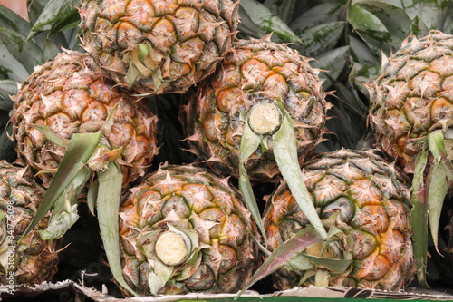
What's the minimum gripper opening that fits around the cut pineapple stem at (171, 248)?
(A) 15 mm (B) 27 mm (C) 8 mm (D) 5 mm

B

the pineapple at (357, 219) how wide
(A) 122 mm (B) 58 mm (C) 28 mm

A

The pineapple leaf at (419, 216) width?

12 mm

distance from camera to the pineapple leaf at (419, 216)?
(A) 550 mm (B) 261 mm (C) 1158 mm (D) 124 mm

A

